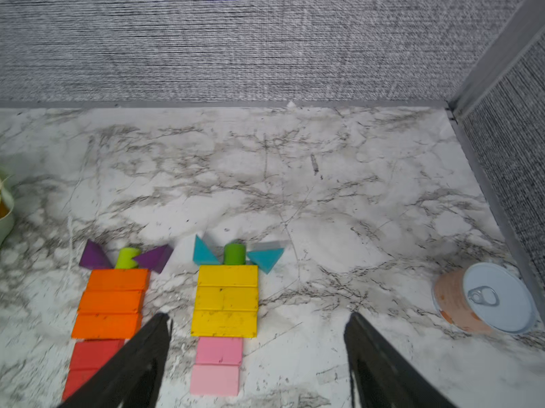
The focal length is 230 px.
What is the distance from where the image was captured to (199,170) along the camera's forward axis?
0.446m

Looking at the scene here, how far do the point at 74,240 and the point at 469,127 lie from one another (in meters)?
0.783

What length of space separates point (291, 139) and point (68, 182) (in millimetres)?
455

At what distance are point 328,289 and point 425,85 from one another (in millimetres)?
405

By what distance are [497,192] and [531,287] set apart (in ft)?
0.519

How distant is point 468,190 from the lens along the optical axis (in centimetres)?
43.5

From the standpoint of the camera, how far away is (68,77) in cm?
47.6

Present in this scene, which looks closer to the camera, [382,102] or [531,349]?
[531,349]

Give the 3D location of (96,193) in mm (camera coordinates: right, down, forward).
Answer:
(-338, -19, 419)

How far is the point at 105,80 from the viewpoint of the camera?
0.479 m

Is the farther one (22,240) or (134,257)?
(22,240)

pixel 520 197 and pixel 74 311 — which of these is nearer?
pixel 74 311

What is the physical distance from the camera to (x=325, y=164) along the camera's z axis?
457 millimetres

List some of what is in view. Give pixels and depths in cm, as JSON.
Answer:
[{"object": "pull-tab lid", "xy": [484, 300], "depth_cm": 29.2}, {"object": "green stub", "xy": [234, 253], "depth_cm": 35.7}]

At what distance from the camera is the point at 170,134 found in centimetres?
48.7

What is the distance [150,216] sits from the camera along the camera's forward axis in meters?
0.400

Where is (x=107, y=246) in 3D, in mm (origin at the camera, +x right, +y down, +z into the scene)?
(-282, 68, 375)

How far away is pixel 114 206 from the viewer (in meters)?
0.407
